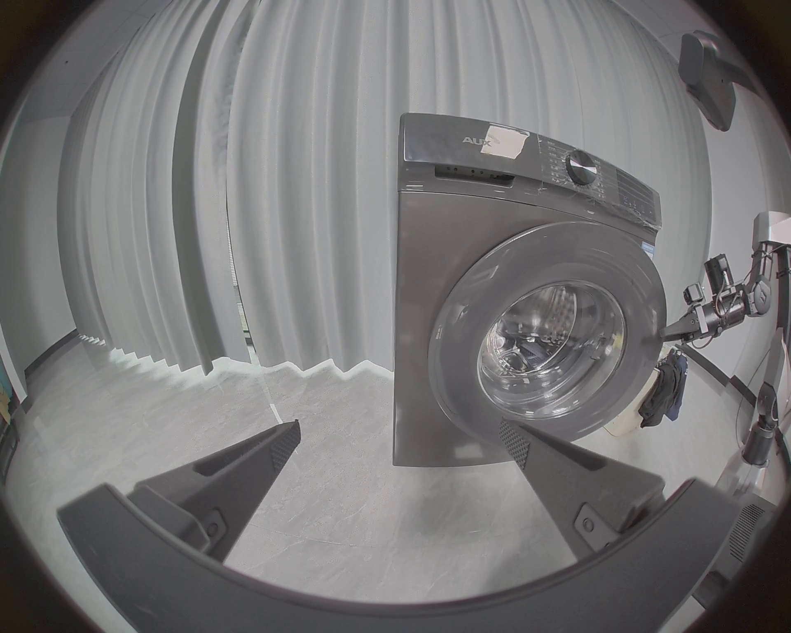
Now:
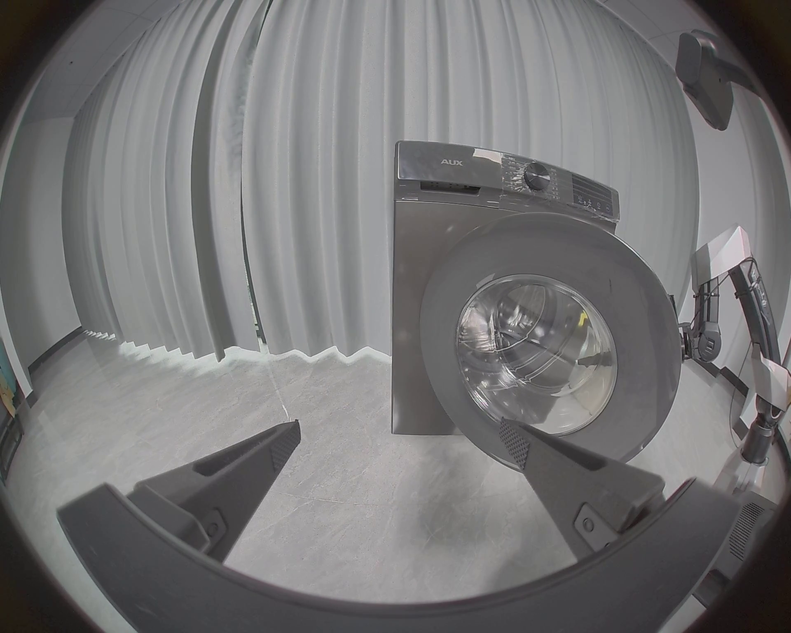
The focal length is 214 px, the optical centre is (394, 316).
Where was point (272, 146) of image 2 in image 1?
[261, 137]
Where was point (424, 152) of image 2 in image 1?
[440, 128]
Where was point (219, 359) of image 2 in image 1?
[206, 372]
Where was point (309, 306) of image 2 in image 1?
[301, 315]
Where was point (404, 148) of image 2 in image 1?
[413, 122]
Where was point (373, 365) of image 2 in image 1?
[373, 381]
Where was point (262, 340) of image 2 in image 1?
[253, 349]
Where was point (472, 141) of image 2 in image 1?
hidden
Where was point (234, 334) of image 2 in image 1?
[222, 343]
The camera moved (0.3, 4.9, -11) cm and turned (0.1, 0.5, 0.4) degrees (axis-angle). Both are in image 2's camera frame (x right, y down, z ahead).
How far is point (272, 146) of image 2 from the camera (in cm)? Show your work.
Match in image 1: (261, 137)
Lens distortion: too large to triangulate
Depth: about 71.2 cm
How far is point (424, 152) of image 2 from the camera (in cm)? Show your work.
Match in image 1: (440, 128)
Lens distortion: too large to triangulate
Depth: about 34.8 cm
